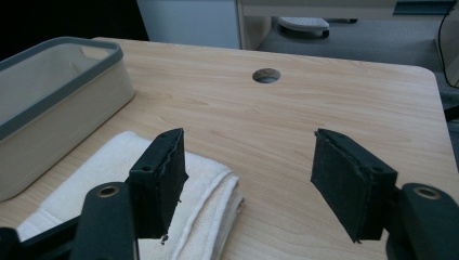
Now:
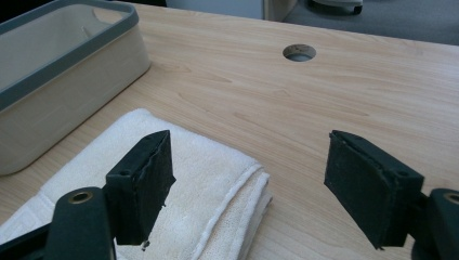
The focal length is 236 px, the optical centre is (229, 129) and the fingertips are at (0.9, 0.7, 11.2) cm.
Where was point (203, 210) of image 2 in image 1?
[184, 210]
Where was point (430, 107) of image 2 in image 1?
[374, 115]
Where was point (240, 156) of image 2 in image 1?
[214, 164]
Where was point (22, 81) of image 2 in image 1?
[20, 114]
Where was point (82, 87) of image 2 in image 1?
[73, 116]
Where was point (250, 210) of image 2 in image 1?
[223, 206]
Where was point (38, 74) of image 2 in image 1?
[35, 107]
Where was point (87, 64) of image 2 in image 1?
[78, 96]
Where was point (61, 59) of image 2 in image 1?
[55, 93]
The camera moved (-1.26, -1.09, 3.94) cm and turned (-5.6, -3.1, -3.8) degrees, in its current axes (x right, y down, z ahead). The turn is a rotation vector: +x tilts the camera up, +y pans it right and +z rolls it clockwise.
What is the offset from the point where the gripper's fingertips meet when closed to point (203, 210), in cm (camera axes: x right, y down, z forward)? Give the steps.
In image 1: (184, 210)
Lens distortion: small
Corrected for the turn = (184, 210) rotated by (5.6, 3.1, 3.8) degrees = (194, 182)
Shift in y = 182 − 210 = -28 px
Pixels from centre = 182 − 129 = 53 px
Depth = (focal length × move down − pixels from centre × move ahead) / shift = (236 × (-1.09) − 53 × 3.94) / (-28) = (-257.24 − 208.82) / (-28) = -466.06 / (-28) = 16.6 cm
Right of the camera = (x − centre x) × depth / focal length = (203 − 229) × 16.6 / 236 = -1.8 cm
Down from the camera = (y − centre y) × depth / focal length = (210 − 129) × 16.6 / 236 = 5.7 cm
From the fingertips = (right, down, depth) − fingertips = (-1.8, 5.7, 16.6) − (0.9, 0.7, 11.2) = (-2.7, 5.0, 5.4) cm
Is that point where the fingertips would close? no
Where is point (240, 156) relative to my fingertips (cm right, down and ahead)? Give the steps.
In image 1: (214, 164)
Lens distortion: small
Corrected for the turn = (214, 164) rotated by (5.6, 3.1, 3.8) degrees = (225, 140)
Shift in y = 140 − 156 = -16 px
Pixels from centre = 140 − 129 = 11 px
Depth = (focal length × move down − pixels from centre × move ahead) / shift = (236 × (-1.09) − 11 × 3.94) / (-16) = (-257.24 − 43.34) / (-16) = -300.58 / (-16) = 18.8 cm
Right of the camera = (x − centre x) × depth / focal length = (240 − 229) × 18.8 / 236 = 0.9 cm
Down from the camera = (y − centre y) × depth / focal length = (156 − 129) × 18.8 / 236 = 2.2 cm
From the fingertips = (right, down, depth) − fingertips = (0.9, 2.2, 18.8) − (0.9, 0.7, 11.2) = (0.0, 1.5, 7.6) cm
Is that point where the fingertips would close? no
